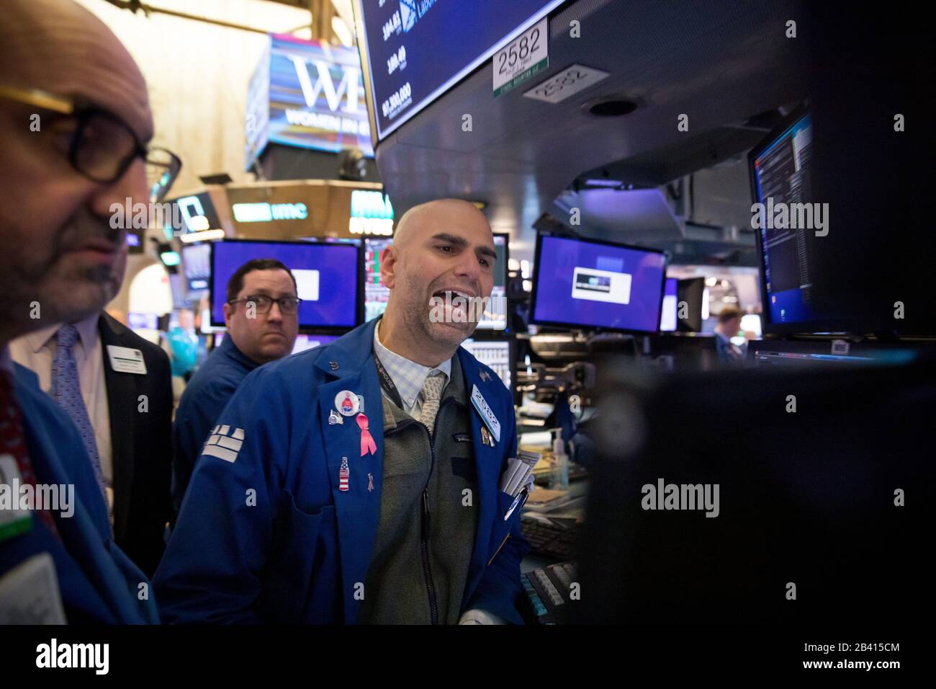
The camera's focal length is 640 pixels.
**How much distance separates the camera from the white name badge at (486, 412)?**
About 46.1 inches

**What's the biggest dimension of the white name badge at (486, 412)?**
About 4.5 inches

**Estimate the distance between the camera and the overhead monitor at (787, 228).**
About 42.1 inches

